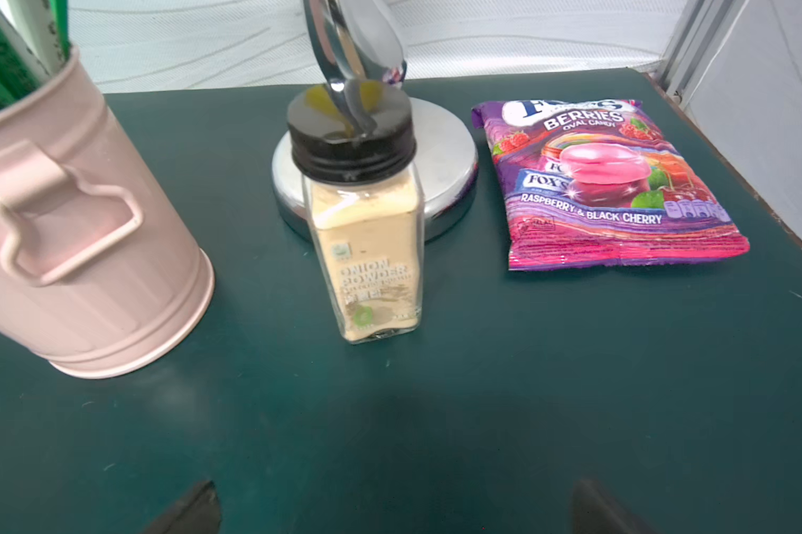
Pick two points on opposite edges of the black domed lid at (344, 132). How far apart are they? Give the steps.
Actual size ≈ 4.5 cm
Edges: (291, 140), (412, 124)
Size in pixels = sqrt((412 - 291)^2 + (140 - 124)^2) = 122 px
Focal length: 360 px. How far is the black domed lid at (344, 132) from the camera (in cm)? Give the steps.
Distance = focal length * actual size / size in pixels = 360 * 4.5 / 122 = 13.3 cm
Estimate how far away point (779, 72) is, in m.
0.30
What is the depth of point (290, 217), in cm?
24.8
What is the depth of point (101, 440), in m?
0.17
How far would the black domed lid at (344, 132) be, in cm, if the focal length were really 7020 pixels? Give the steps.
Distance = focal length * actual size / size in pixels = 7020 * 4.5 / 122 = 258.9 cm
